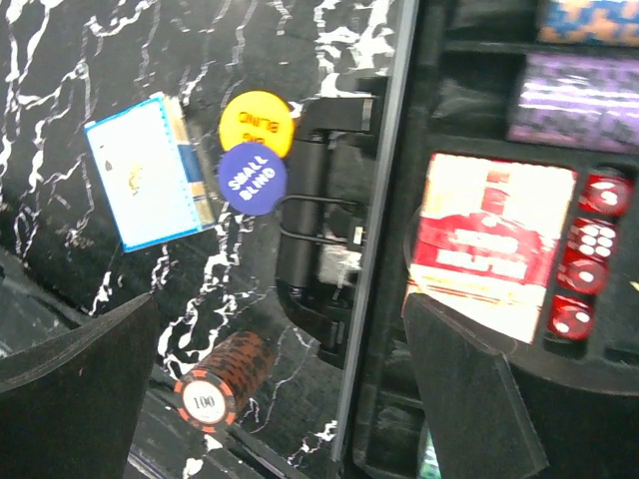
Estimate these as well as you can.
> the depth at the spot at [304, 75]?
26 cm
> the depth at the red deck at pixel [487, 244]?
22 cm
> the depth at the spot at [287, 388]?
31 cm
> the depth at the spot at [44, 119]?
32 cm
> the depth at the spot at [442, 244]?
23 cm
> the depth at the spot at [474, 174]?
22 cm
